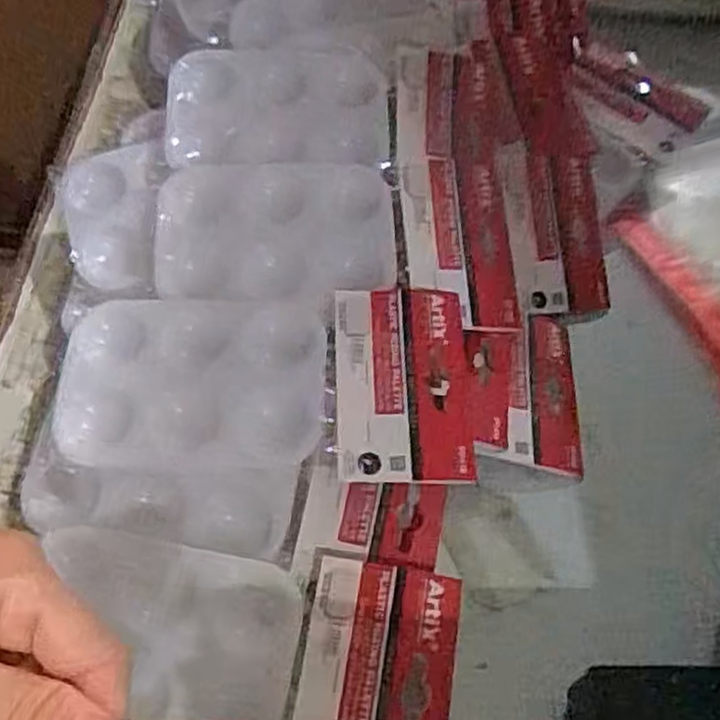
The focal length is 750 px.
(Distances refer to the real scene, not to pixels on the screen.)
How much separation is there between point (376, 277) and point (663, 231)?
22.1 cm

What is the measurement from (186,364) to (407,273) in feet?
0.410

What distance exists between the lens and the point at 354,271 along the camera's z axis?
385mm

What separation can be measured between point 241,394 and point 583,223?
247 mm

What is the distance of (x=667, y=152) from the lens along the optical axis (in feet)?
1.672

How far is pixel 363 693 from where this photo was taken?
0.313 metres

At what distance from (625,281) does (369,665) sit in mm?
285

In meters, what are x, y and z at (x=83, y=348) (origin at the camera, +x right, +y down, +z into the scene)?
(-0.134, -0.005, 0.360)

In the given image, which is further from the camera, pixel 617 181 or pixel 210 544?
pixel 617 181

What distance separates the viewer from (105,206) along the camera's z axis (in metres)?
0.416

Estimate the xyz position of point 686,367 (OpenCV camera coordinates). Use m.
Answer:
(0.191, 0.004, 0.436)

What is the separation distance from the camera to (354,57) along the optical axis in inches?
16.95

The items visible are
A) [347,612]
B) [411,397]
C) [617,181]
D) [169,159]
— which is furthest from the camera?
[617,181]

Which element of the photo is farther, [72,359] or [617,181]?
[617,181]

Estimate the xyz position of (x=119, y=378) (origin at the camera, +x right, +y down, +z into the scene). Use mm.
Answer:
(-113, 9, 351)

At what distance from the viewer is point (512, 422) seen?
391 millimetres

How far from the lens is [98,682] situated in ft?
0.681

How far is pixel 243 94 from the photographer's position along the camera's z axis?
423 millimetres

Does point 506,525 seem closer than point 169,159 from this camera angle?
Yes

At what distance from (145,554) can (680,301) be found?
34.3 centimetres

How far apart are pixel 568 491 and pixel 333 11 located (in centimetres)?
32.3

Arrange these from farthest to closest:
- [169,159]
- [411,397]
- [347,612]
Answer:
[169,159], [411,397], [347,612]

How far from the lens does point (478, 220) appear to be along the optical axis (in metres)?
0.412
